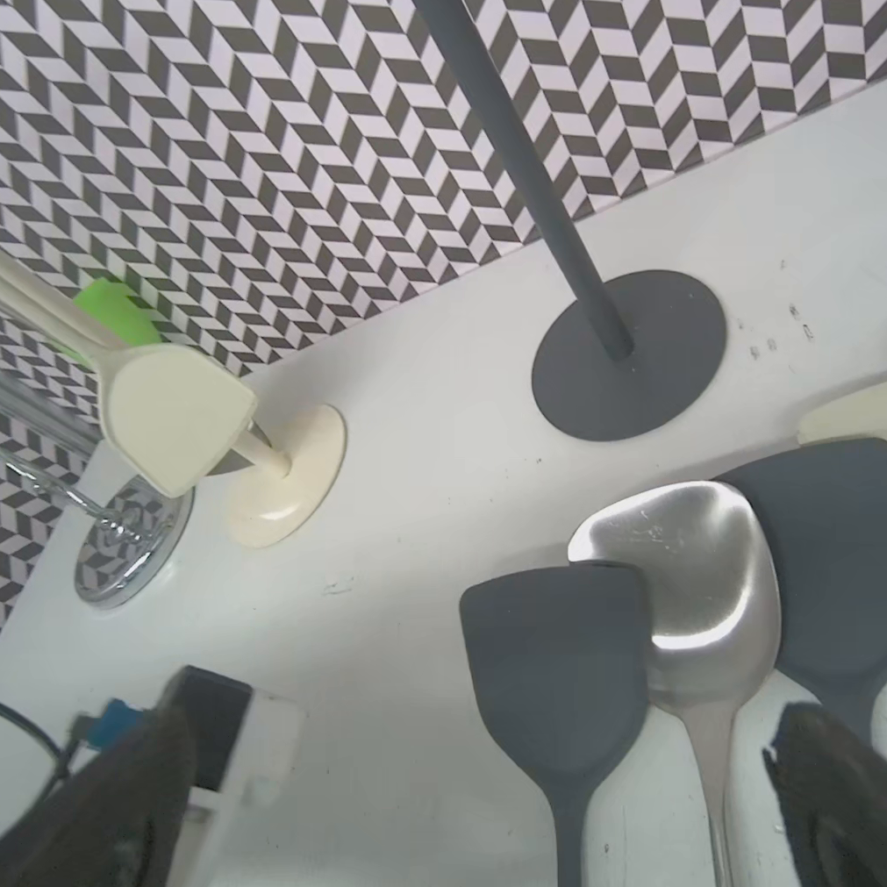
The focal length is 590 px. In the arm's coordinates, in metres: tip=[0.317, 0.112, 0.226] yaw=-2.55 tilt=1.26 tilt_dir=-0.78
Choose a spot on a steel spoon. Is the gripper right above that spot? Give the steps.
Steel spoon: pixel (689, 568)
Spot straight below the gripper: (733, 863)
Offset right in the image ≈ 0.016 m (measured parallel to the ground, though from here the point appears left of the landing spot)
Offset up in the image ≈ 0.103 m
Image right, in the arm's axes = (cos(yaw), sin(yaw)) = (cos(-2.55), sin(-2.55)) = (-0.830, -0.558)
Image up, in the arm's axes = (-sin(yaw), cos(yaw)) = (0.558, -0.830)
Move = offset right × image right + offset up × image up = 0.016 × (-0.830, -0.558) + 0.103 × (0.558, -0.830) = (0.044, -0.094) m
New position = tip + move = (0.317, 0.112) + (0.044, -0.094) = (0.361, 0.018) m
Length of the move = √(0.044² + (-0.094)²) = 0.104 m
Lined up (within 0.02 m)? 0.104 ≥ 0.02, so no
